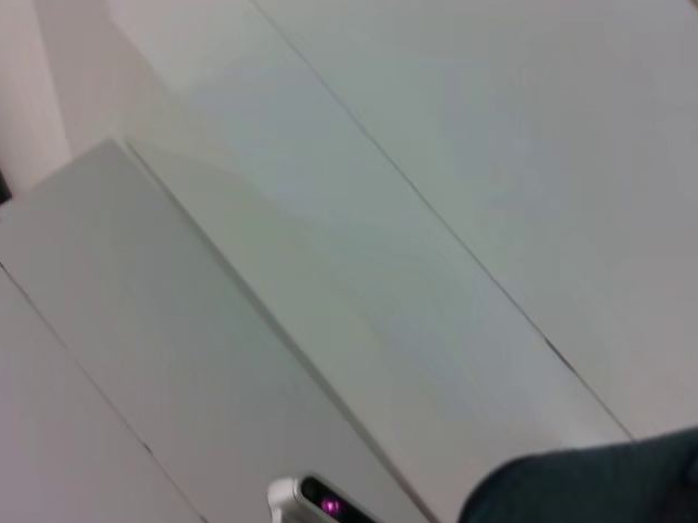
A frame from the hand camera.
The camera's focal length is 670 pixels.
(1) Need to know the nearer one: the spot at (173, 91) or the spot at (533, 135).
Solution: spot at (533, 135)
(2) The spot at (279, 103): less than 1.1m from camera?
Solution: Yes.
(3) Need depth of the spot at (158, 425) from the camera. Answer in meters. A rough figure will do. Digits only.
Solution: 1.4
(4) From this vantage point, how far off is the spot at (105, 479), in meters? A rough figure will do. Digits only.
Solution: 1.3
